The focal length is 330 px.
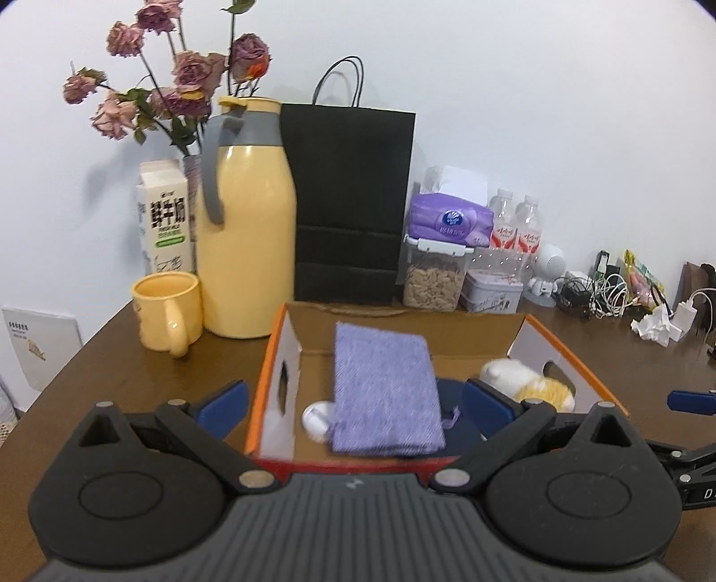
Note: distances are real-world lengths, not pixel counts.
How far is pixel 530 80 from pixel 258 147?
1.907 ft

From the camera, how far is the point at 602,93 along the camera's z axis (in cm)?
52.4

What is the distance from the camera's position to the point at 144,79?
0.473 m

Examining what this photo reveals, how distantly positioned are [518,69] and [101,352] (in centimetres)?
89.3

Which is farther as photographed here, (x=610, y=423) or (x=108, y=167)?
(x=108, y=167)

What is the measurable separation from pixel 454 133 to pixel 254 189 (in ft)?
1.378

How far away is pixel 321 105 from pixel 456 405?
0.462 metres

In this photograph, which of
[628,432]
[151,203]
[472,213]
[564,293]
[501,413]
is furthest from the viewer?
[564,293]

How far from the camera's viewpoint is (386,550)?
41mm

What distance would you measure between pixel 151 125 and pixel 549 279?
82.1 centimetres

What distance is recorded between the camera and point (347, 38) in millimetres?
488

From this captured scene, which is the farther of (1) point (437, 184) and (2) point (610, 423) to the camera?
(1) point (437, 184)

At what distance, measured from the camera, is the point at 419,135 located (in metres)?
0.575

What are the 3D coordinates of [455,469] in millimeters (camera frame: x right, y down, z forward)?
(21, 36, 63)

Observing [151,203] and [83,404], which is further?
[151,203]

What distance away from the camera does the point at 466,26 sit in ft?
1.562

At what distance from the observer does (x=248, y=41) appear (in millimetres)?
342

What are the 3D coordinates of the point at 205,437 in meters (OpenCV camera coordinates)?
(-0.038, 0.034, 0.073)

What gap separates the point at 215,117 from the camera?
30.0 cm

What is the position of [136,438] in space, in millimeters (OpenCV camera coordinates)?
(-55, 35, 66)

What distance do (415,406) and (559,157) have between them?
0.654 m

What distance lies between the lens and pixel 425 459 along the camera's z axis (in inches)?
9.46

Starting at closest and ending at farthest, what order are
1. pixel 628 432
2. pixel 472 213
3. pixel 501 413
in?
1. pixel 628 432
2. pixel 501 413
3. pixel 472 213
